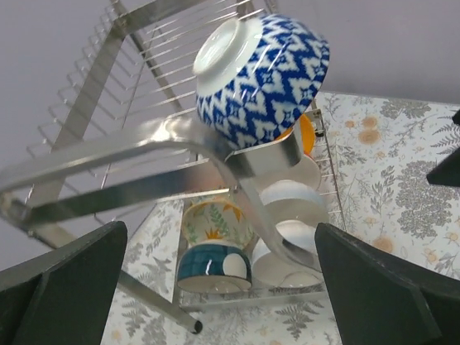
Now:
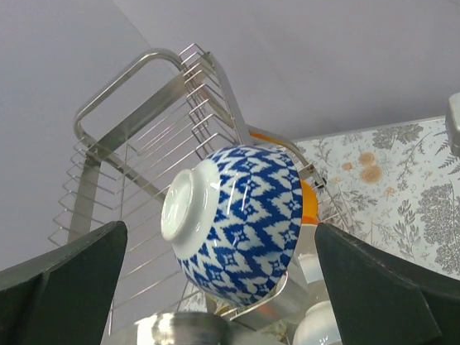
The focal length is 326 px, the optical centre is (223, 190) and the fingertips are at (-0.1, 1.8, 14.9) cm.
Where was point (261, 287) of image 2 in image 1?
[267, 134]
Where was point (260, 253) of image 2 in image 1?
[279, 99]
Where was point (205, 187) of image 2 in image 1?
[247, 38]
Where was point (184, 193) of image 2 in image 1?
[226, 36]
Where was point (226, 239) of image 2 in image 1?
[254, 78]
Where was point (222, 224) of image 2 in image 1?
[254, 65]
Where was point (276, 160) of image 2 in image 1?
[314, 33]
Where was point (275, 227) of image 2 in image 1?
[298, 82]
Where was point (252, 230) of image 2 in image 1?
[279, 76]
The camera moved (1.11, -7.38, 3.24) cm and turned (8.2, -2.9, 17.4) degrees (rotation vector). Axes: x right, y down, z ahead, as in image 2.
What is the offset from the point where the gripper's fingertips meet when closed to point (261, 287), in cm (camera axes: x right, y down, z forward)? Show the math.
In image 1: (267, 134)
Lens distortion: small
With the camera's turn undone = (267, 134) rotated by (-8.2, 2.9, -17.4) degrees = (271, 167)
Parallax in y = 167 - 287 = -120 px
Pixels from centre = 167 - 190 = -23 px
Depth = (focal length · move down - pixels from centre · move ahead) / parallax = (326 · (-7.38) - (-23) · 3.24) / (-120) = (-2405.88 - (-74.52)) / (-120) = -2331.36 / (-120) = 19.4 cm
Right of the camera = (x - centre x) · depth / focal length = (261 - 223) · 19.4 / 326 = 2.3 cm
Down from the camera = (y - centre y) · depth / focal length = (287 - 190) · 19.4 / 326 = 5.8 cm
Offset = (right, down, depth) - fingertips = (2.3, 5.8, 19.4) - (-0.1, 1.8, 14.9) = (2.4, 4.0, 4.5) cm
Between the fingers? no
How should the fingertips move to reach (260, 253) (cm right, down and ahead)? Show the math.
In image 1: (279, 99)
Lens distortion: small
With the camera's turn undone = (279, 99) rotated by (-8.2, 2.9, -17.4) degrees = (272, 132)
Parallax in y = 132 - 253 = -121 px
Pixels from centre = 132 - 190 = -58 px
Depth = (focal length · move down - pixels from centre · move ahead) / parallax = (326 · (-7.38) - (-58) · 3.24) / (-121) = (-2405.88 - (-187.92)) / (-121) = -2217.96 / (-121) = 18.3 cm
Right of the camera = (x - centre x) · depth / focal length = (260 - 223) · 18.3 / 326 = 2.1 cm
Down from the camera = (y - centre y) · depth / focal length = (253 - 190) · 18.3 / 326 = 3.5 cm
Offset = (right, down, depth) - fingertips = (2.1, 3.5, 18.3) - (-0.1, 1.8, 14.9) = (2.2, 1.7, 3.4) cm
Between the fingers? no
